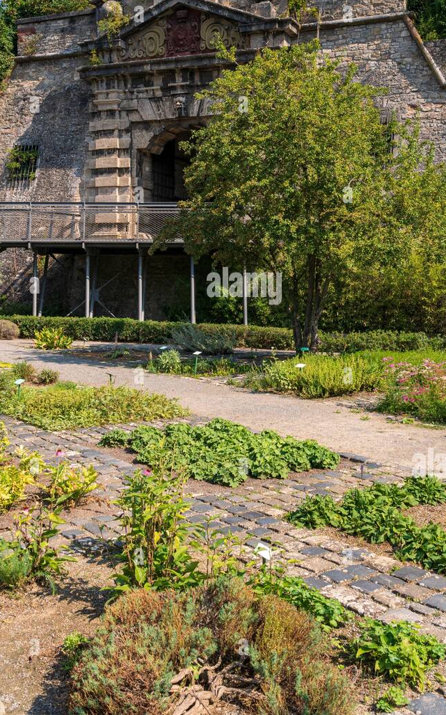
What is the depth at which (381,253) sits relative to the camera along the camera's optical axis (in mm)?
12783

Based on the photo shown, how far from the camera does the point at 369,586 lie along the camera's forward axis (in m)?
4.41

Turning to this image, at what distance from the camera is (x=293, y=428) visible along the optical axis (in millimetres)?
8863

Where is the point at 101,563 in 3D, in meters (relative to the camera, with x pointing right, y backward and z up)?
(-0.75, -4.73, -1.26)

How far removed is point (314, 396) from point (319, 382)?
0.23 metres

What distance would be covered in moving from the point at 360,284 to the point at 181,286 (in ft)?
25.3

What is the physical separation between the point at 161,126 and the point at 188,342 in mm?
10001

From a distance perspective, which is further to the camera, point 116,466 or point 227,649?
point 116,466

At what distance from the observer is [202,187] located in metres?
15.1

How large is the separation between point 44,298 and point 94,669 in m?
22.8

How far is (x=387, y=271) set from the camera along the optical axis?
14.6m

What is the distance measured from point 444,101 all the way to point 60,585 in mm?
19406

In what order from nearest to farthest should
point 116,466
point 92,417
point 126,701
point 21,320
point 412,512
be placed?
point 126,701 < point 412,512 < point 116,466 < point 92,417 < point 21,320

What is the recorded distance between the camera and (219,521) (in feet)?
17.9

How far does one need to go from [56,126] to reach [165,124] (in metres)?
4.41

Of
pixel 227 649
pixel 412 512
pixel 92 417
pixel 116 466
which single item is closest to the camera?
pixel 227 649

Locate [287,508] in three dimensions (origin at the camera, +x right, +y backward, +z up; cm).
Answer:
(50, -583, -116)

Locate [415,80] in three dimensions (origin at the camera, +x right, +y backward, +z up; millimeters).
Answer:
(5404, -20714, 7800)

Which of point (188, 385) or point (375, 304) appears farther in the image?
point (375, 304)

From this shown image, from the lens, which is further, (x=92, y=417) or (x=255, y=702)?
(x=92, y=417)

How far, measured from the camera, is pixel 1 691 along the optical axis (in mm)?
3377

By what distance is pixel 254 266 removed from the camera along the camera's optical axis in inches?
576

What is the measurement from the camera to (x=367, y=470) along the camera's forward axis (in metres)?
6.88
